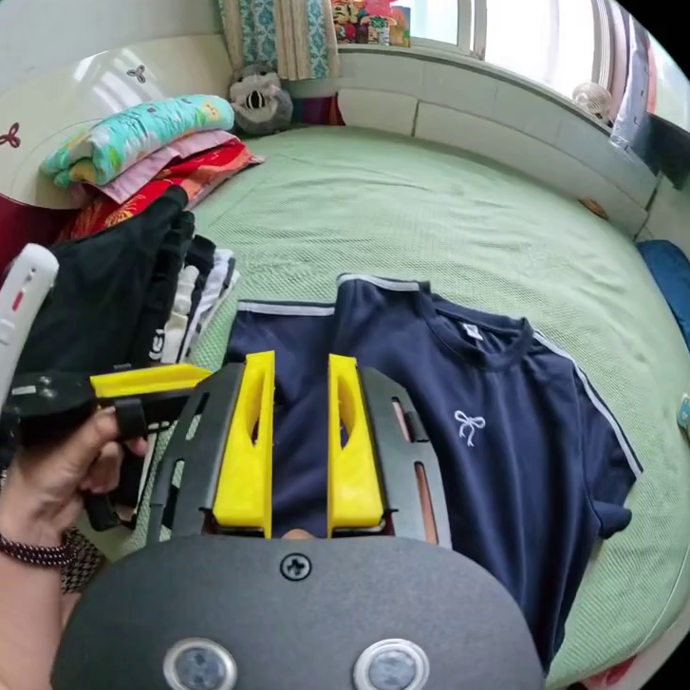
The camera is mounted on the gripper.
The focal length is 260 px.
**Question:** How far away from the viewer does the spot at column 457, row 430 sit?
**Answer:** The camera is 0.31 m from the spot at column 457, row 430.

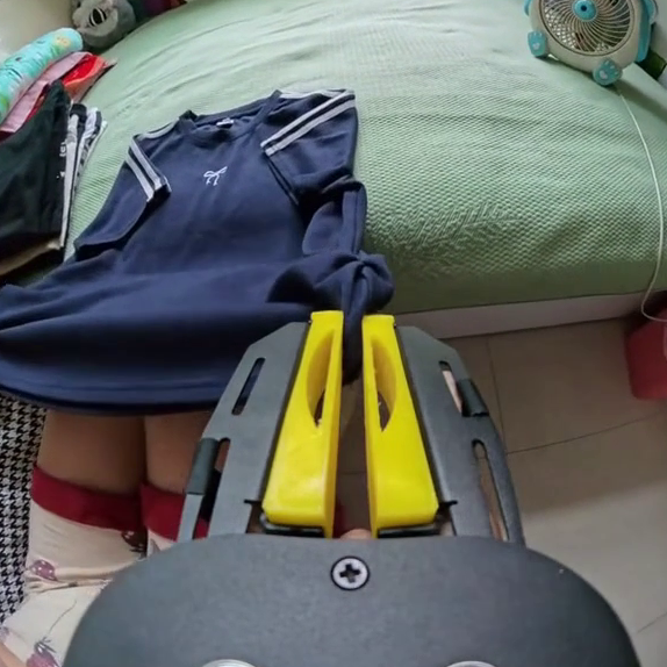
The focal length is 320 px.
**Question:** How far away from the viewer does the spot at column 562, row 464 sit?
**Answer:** The camera is 0.69 m from the spot at column 562, row 464.

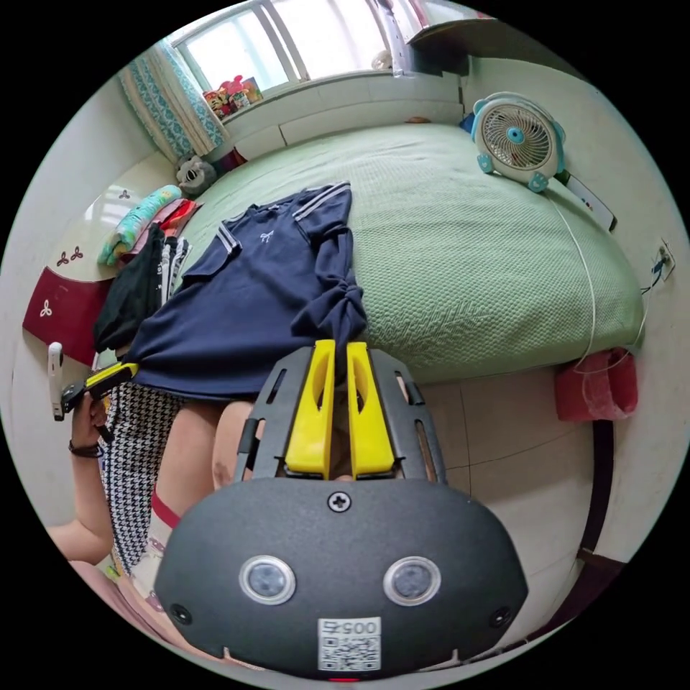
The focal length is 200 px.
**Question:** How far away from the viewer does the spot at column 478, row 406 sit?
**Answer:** The camera is 0.65 m from the spot at column 478, row 406.

